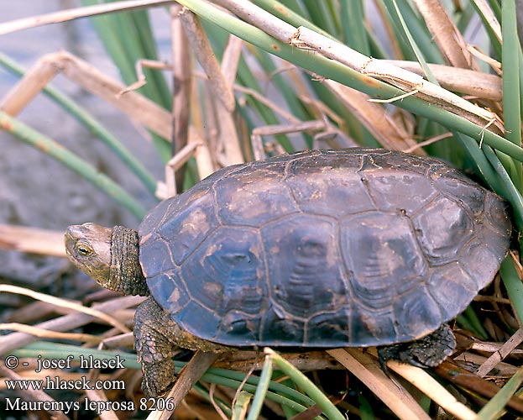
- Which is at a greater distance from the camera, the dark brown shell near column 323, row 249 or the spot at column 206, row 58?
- The spot at column 206, row 58.
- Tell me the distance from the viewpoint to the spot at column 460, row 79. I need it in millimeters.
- It's about 386 mm away.
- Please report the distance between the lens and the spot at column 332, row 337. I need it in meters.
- Maybe 0.35 m.
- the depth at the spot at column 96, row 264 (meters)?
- 0.40 m or so.
